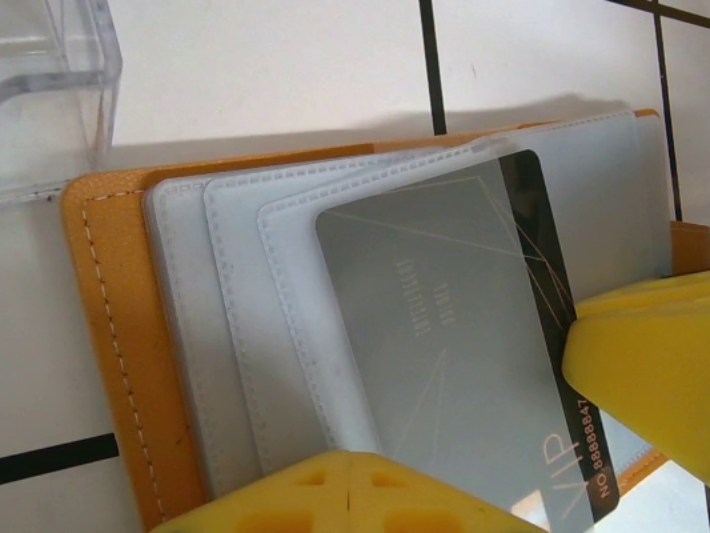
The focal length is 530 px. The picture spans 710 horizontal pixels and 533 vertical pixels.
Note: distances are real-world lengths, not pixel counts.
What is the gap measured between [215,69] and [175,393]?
5.9 centimetres

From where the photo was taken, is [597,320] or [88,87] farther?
[597,320]

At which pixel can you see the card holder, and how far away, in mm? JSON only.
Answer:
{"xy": [117, 336], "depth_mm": 77}

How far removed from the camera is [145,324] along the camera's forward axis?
3.11 inches

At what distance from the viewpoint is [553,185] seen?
12.3 centimetres

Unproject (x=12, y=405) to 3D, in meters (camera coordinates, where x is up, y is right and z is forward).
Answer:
(-0.021, -0.052, 0.077)

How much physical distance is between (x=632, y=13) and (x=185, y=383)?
0.574 ft

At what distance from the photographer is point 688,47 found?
7.34 inches

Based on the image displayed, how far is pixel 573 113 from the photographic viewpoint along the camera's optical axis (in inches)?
5.96

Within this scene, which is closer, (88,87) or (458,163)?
(88,87)

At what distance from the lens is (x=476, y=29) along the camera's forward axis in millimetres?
134

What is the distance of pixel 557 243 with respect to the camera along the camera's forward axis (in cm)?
12.1

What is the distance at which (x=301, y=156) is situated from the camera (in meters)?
0.104

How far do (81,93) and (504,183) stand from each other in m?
0.082

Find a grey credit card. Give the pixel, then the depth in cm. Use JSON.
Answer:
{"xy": [450, 336], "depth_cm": 10.3}

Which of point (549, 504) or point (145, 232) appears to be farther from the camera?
point (549, 504)

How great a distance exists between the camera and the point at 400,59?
121 millimetres

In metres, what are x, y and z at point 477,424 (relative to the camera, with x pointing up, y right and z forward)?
(-0.032, 0.024, 0.104)
